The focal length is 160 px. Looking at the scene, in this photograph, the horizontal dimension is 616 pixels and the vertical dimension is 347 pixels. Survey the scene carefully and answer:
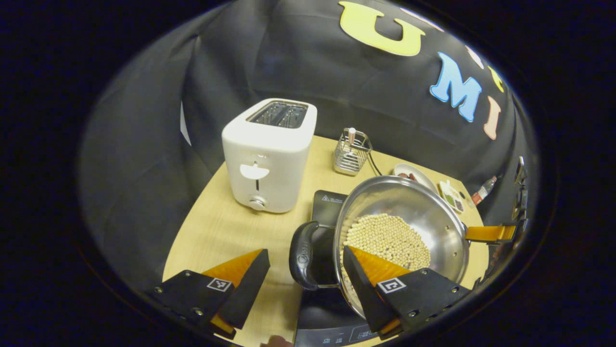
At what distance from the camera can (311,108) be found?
308mm

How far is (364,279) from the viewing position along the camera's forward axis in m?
0.08

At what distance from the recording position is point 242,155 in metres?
0.18

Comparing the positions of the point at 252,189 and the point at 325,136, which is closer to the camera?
the point at 252,189

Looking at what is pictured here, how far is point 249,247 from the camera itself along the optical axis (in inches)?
9.08

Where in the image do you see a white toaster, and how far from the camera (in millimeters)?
[267, 154], 181 millimeters

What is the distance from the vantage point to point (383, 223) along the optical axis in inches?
9.30

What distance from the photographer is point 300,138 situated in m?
0.19

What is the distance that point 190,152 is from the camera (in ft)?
1.93

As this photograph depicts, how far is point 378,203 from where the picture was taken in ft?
0.80

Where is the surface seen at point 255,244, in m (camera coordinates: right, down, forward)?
(-0.091, 0.133, 0.239)

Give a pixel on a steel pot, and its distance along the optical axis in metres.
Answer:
[414, 202], 0.244 metres

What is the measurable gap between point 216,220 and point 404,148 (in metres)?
0.72

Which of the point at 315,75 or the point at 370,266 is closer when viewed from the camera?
the point at 370,266

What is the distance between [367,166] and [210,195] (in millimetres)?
469

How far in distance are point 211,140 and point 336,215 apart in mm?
648

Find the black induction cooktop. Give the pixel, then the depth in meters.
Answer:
[328, 202], 0.279 meters

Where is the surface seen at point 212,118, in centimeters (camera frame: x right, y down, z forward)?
(-39.7, -27.9, 51.3)

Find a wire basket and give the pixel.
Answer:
(352, 152)

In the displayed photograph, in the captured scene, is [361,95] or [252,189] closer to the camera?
[252,189]

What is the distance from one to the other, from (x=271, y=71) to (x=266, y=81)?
0.04 m
